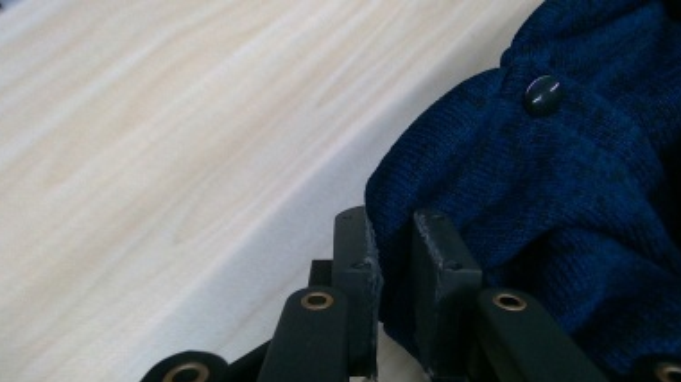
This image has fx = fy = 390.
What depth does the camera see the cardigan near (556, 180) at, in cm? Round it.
It's 11 centimetres away.

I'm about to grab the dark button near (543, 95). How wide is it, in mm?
12 millimetres

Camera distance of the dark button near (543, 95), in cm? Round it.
The depth is 11 centimetres.

